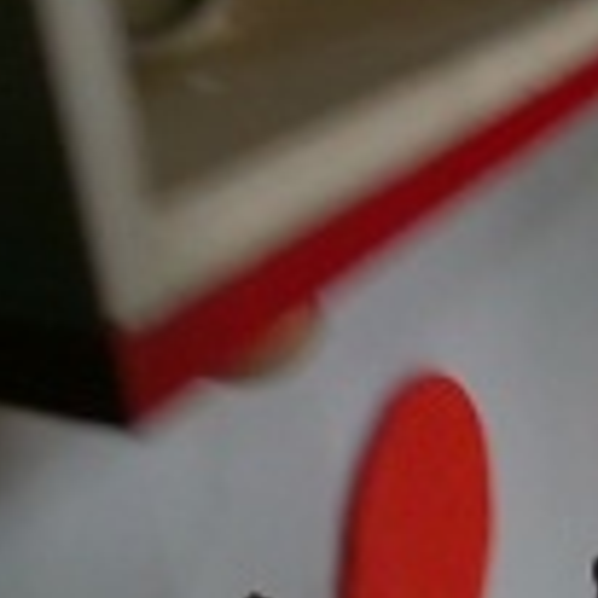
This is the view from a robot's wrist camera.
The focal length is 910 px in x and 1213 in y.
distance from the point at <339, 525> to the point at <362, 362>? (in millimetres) 31 millimetres
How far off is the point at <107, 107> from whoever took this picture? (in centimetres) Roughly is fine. 8 centimetres
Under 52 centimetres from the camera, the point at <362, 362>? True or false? True
